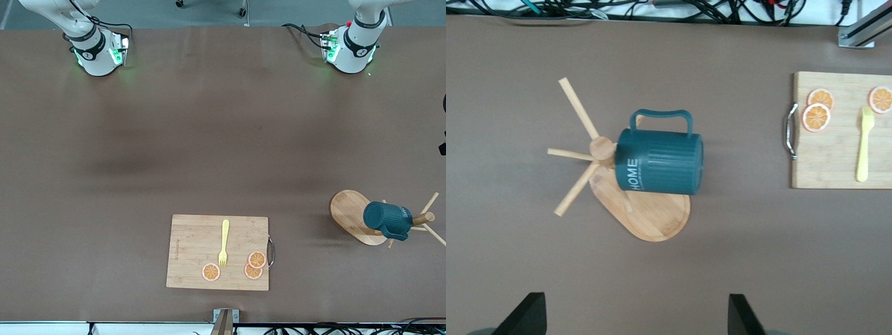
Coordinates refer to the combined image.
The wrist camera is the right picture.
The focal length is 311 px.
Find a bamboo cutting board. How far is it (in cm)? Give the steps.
Pixel: (834, 164)
Endpoints: (846, 73), (846, 189)
Span in the image = 189 − 73 = 116 px
Real span ≈ 23.9 cm
Distance from the camera = focal length × real span ÷ span in the image = 311 × 23.9 ÷ 116 = 64.1 cm
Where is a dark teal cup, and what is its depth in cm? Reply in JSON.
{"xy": [661, 162], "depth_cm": 35.9}
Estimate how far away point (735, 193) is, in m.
0.64
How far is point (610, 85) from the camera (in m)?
0.60
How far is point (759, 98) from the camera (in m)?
0.63
